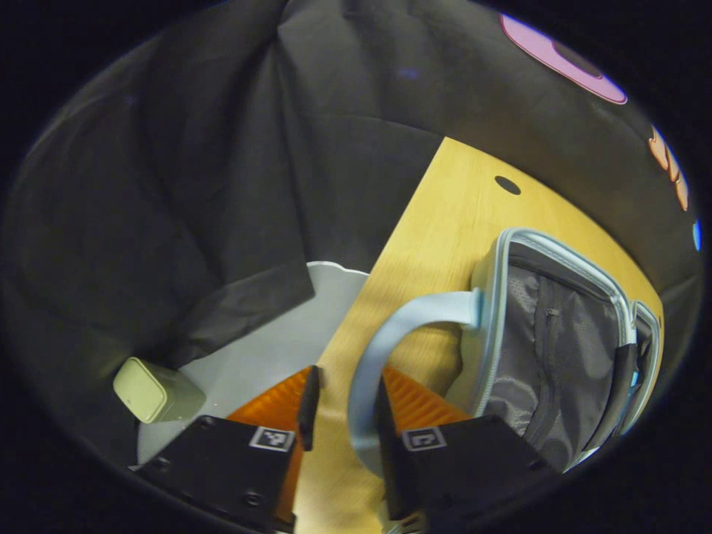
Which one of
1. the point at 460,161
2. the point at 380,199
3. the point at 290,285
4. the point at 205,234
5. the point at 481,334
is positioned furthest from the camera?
the point at 290,285

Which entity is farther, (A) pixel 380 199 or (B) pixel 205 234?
(A) pixel 380 199

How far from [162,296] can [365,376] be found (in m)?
0.58

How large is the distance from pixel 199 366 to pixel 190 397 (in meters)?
0.16

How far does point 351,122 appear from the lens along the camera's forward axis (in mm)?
432

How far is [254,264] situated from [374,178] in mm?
431

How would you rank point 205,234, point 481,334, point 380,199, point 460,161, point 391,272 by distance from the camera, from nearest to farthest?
1. point 481,334
2. point 391,272
3. point 460,161
4. point 205,234
5. point 380,199

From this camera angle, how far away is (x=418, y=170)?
488 millimetres

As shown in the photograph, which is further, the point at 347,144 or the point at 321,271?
the point at 321,271

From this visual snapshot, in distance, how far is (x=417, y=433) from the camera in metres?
0.06

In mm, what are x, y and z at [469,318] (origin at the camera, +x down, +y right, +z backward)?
(39, 77, -144)

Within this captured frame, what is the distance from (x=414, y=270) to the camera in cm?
21.2

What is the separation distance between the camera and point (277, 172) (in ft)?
1.68

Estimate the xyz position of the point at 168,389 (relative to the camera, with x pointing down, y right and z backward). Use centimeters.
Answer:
(32.8, -44.1, -35.6)

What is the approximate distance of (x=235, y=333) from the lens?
0.65 meters

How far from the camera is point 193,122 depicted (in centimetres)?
27.4

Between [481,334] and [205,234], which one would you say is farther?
[205,234]

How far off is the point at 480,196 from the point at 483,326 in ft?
0.84

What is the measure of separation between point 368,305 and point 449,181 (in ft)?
0.82

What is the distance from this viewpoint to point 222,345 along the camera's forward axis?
631 mm

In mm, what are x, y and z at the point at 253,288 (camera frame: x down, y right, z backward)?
(77, -320, -689)

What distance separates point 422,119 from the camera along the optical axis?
15.08 inches

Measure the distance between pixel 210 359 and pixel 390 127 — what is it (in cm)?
88.9
